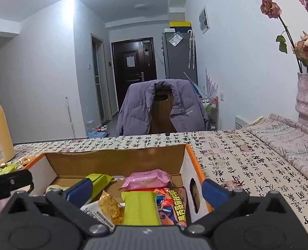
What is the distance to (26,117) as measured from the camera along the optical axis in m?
2.602

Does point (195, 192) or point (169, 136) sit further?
point (169, 136)

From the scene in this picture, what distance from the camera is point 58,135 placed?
2710 mm

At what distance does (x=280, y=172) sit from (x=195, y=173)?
23.7 cm

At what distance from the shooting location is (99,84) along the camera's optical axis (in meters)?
3.679

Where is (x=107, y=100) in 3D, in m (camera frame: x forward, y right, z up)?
(4.012, -1.155, 0.617)

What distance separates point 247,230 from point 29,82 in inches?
135.98

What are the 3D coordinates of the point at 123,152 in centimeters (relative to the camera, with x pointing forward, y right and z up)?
(32.5, -6.1, -5.4)

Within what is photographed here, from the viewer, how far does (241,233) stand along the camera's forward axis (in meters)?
0.046

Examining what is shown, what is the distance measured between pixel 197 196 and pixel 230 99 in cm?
153.2

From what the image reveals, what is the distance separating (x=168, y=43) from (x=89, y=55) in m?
1.555

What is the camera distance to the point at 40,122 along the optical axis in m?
2.638

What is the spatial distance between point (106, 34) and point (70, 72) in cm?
232.5

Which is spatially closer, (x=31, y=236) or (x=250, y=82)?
(x=31, y=236)

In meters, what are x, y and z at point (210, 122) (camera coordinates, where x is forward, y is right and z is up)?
(1.983, 0.703, 0.035)

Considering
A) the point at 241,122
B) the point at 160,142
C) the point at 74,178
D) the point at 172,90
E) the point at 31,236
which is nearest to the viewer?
the point at 31,236

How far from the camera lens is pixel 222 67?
1.641m

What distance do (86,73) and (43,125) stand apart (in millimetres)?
1272

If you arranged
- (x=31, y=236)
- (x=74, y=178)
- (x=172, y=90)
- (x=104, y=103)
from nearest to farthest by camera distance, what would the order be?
(x=31, y=236)
(x=74, y=178)
(x=172, y=90)
(x=104, y=103)

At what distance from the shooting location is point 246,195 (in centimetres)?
7.5

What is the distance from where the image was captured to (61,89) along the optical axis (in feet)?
8.198

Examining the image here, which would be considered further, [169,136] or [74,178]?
[169,136]

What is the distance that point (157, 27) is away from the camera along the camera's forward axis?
4166 millimetres
